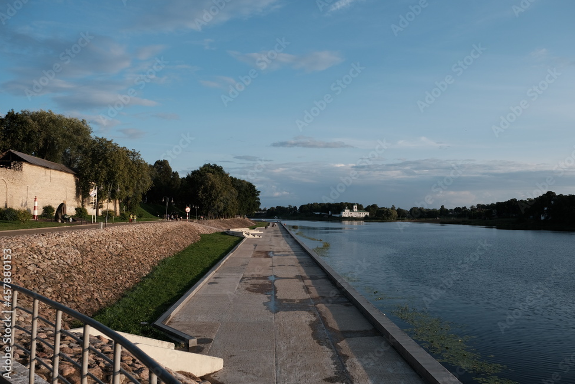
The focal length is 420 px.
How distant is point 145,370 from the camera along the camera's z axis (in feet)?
18.2

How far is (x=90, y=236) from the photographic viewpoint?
16.9m

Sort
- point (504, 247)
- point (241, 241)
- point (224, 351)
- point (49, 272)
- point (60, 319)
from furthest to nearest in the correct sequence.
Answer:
point (504, 247)
point (241, 241)
point (49, 272)
point (224, 351)
point (60, 319)

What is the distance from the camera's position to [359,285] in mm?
18485

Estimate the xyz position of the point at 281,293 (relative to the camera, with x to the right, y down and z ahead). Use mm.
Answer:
(-173, 3129, 13058)

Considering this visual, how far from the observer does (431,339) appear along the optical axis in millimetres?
10708

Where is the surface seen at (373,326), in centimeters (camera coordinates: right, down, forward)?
(189, 295, 922)

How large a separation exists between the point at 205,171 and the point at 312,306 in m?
64.8

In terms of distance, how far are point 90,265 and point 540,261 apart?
28.8 m

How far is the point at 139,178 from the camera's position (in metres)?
50.3

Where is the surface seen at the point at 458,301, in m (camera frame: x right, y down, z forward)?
(6.39, 4.10, 15.78)

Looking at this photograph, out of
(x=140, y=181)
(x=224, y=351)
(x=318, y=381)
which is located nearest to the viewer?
(x=318, y=381)

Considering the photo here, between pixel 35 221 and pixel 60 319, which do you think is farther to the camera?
pixel 35 221

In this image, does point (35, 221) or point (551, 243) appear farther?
point (551, 243)

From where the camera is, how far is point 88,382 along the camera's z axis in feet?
15.8

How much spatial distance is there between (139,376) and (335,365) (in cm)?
315

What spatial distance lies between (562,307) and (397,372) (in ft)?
39.5

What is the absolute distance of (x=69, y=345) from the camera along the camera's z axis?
19.1ft

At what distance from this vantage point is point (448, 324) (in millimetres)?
12392

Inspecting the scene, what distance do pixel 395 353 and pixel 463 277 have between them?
15.7 meters

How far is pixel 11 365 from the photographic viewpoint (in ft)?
14.2

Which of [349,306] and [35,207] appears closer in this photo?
[349,306]

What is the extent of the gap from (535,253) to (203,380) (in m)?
36.7
